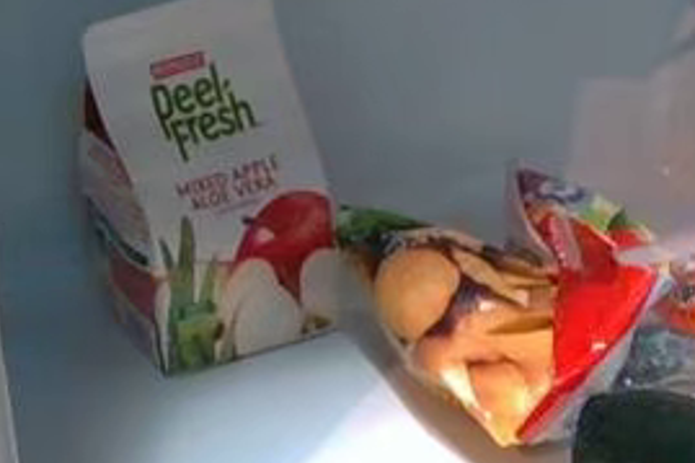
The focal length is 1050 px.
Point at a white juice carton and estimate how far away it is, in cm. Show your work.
Pixel: (210, 213)
Edge pixels: (153, 8), (249, 352)
Span in pixels = sqrt((249 - 153)**2 + (352 - 8)**2) = 357 px
True span ~ 11.7 cm
Distance = focal length * true span / span in pixels = 1050 * 11.7 / 357 = 34.4 cm
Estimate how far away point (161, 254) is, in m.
0.337
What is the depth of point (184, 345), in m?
0.351
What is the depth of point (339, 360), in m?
0.358
